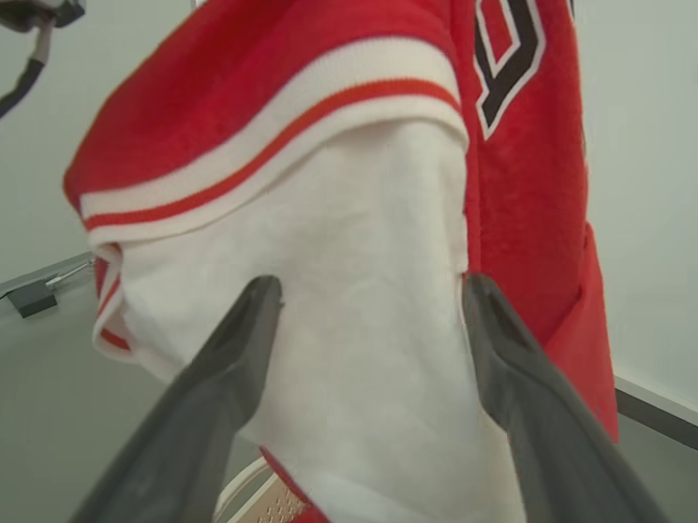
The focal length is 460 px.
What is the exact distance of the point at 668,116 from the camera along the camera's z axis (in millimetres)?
502

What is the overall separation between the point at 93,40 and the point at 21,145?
0.589ft

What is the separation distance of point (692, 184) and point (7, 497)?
87.3cm

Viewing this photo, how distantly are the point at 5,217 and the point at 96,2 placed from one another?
33.2cm

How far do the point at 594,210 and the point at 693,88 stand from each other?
0.587 ft

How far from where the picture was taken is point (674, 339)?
0.579 meters

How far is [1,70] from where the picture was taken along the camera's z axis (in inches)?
24.89

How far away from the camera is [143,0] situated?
706 millimetres

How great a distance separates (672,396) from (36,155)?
973mm

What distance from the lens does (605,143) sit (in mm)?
559

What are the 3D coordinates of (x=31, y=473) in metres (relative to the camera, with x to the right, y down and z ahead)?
(-0.376, 0.252, 0.555)

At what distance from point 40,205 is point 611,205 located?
0.814 metres

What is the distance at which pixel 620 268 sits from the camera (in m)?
0.599

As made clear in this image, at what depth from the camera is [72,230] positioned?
75.3cm

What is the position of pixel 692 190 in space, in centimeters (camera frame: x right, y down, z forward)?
(40.7, -8.5, 50.9)

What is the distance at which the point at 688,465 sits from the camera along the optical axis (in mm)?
596

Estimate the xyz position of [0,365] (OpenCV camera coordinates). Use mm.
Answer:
(-514, 154, 703)

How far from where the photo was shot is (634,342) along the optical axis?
0.619 meters
